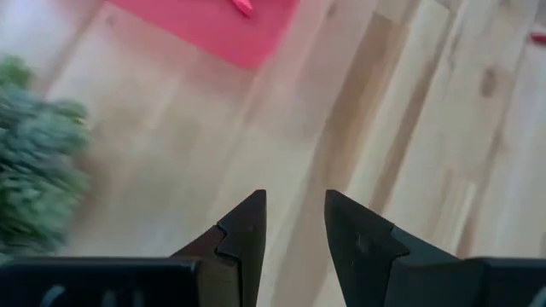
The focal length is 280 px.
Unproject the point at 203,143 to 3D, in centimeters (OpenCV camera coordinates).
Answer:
(-6.3, -1.1, 24.3)

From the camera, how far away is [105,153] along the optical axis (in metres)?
0.23

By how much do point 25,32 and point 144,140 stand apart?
130mm

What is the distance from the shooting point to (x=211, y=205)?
240mm

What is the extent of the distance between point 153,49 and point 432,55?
28.2 centimetres

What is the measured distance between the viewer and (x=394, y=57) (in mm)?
286

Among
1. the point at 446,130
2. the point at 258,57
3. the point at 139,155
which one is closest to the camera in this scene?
the point at 139,155

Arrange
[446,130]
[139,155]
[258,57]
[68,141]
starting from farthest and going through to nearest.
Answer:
[446,130] > [258,57] > [139,155] > [68,141]

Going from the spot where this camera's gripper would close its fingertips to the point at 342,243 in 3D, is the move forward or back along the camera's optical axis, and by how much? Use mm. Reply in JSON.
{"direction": "back", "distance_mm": 23}

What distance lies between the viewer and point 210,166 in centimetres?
24.3

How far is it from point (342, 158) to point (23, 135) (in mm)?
229

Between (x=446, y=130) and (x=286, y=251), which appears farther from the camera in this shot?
(x=446, y=130)

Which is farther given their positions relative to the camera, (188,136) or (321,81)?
(321,81)

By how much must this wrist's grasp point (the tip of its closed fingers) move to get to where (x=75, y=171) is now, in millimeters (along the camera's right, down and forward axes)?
(-128, -10, 53)

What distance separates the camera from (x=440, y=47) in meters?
0.30

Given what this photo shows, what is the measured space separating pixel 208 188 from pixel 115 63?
13.5 cm

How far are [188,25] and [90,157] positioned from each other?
0.467 ft

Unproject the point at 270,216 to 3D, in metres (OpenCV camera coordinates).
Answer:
(-0.004, 0.054, 0.248)

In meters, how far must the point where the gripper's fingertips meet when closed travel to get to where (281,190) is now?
0.14

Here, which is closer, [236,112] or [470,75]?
[236,112]

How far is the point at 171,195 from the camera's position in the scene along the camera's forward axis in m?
0.23

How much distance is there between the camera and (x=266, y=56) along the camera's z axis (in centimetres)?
26.1

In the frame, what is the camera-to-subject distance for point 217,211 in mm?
240

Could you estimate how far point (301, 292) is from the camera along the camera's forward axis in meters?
0.25

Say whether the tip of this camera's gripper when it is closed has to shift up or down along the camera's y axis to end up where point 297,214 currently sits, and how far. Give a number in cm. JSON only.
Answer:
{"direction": "down", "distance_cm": 3.4}

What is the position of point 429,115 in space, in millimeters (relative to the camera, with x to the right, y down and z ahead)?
(161, -42, 286)

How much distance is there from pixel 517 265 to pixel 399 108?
0.887 feet
